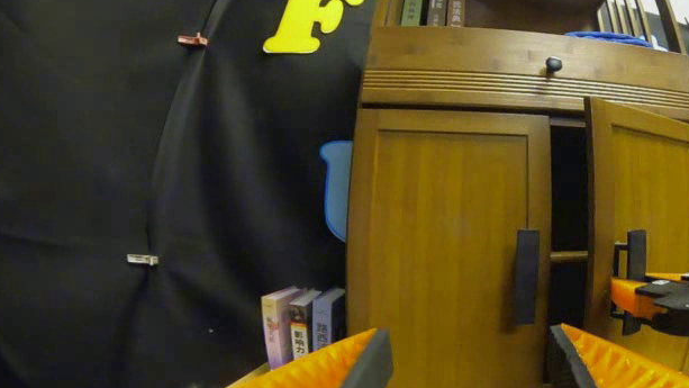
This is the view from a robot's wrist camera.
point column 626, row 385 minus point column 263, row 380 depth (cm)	-3.9
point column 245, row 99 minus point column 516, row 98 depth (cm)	56.7
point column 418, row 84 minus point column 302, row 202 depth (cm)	-49.0
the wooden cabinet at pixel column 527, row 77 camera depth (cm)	45.0
